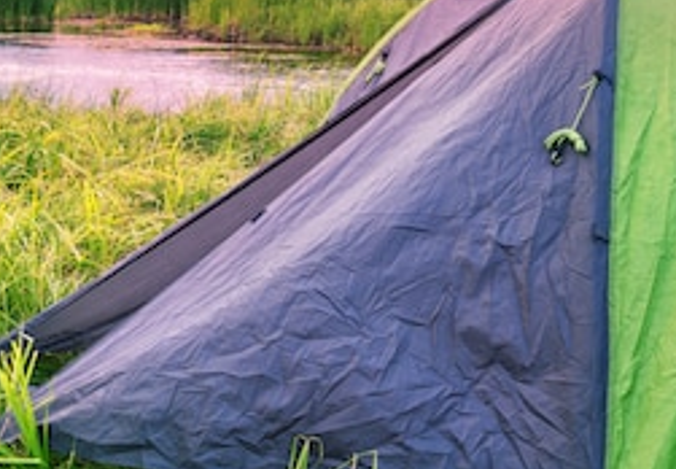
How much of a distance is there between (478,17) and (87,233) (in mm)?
1817

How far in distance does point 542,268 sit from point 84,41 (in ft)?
41.7

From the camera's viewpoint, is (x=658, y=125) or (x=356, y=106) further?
(x=356, y=106)

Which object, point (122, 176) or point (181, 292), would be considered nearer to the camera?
point (181, 292)

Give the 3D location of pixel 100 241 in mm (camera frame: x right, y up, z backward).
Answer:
(-983, -33, -3588)

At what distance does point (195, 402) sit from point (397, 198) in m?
0.68

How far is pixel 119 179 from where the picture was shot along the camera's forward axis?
14.8 feet

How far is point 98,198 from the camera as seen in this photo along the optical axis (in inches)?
157

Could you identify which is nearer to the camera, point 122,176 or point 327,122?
point 327,122

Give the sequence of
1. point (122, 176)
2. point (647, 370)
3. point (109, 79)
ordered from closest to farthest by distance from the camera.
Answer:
1. point (647, 370)
2. point (122, 176)
3. point (109, 79)

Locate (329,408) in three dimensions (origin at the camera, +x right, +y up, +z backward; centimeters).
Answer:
(-3, -38, -206)

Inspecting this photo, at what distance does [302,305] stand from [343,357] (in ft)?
0.48

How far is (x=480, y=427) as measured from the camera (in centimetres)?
204

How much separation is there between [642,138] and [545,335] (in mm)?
531

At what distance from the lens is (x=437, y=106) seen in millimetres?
2505

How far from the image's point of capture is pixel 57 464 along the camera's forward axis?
2206mm

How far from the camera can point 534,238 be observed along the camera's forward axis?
2.11 meters

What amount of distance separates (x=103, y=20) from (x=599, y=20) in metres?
15.4

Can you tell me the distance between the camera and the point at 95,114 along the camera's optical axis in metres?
6.25

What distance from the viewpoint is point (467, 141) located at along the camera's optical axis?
222 cm

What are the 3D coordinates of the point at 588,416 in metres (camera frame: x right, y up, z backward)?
(0.49, -0.36, -2.00)

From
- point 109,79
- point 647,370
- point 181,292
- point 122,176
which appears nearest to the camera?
point 647,370

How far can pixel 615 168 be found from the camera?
2162 millimetres
